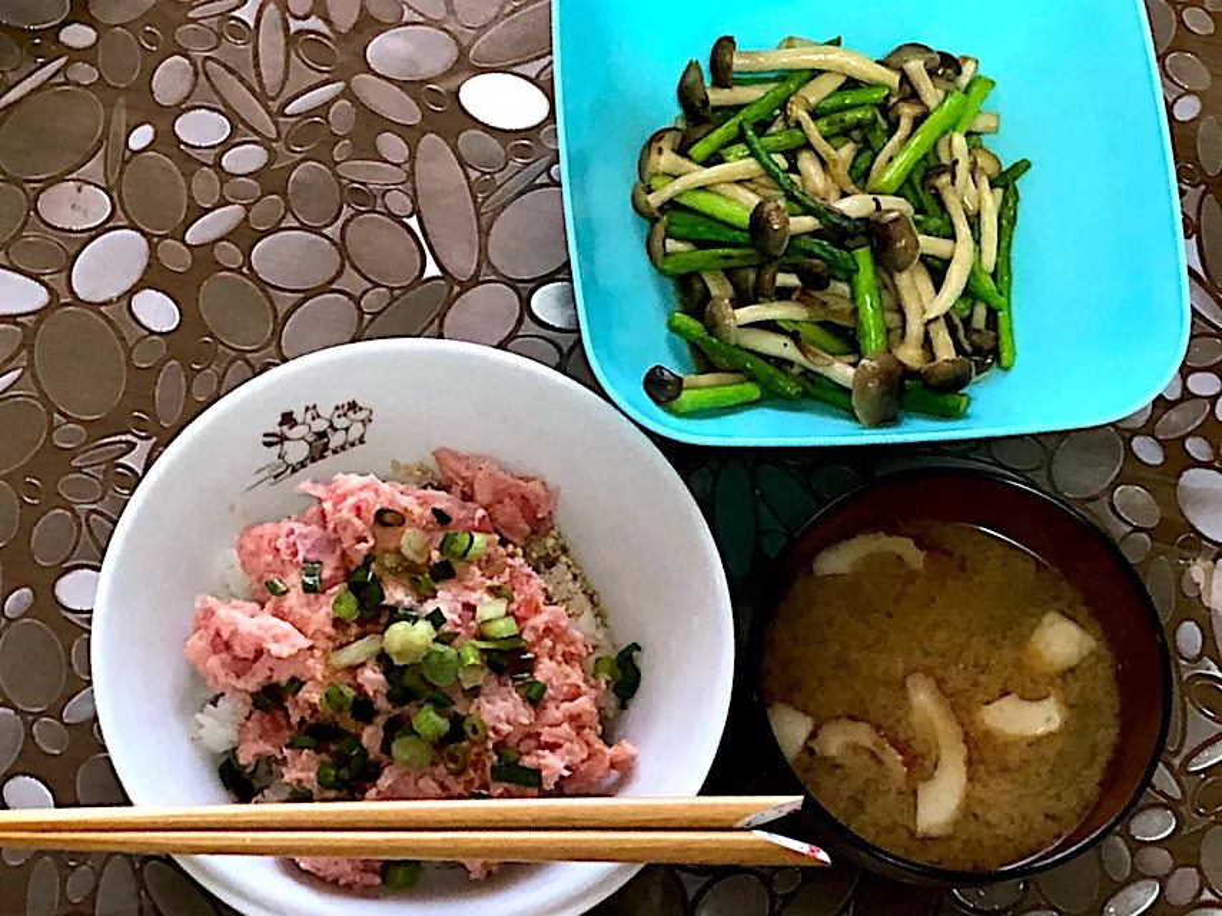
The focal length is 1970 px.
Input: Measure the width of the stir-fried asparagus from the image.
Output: 12.5 centimetres
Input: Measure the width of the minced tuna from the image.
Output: 11.0 centimetres
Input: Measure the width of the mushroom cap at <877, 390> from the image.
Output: 1.3 centimetres
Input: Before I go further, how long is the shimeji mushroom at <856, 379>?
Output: 5.0 centimetres
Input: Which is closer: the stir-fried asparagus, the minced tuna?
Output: The minced tuna
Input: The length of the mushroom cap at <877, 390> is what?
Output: 2.0 centimetres
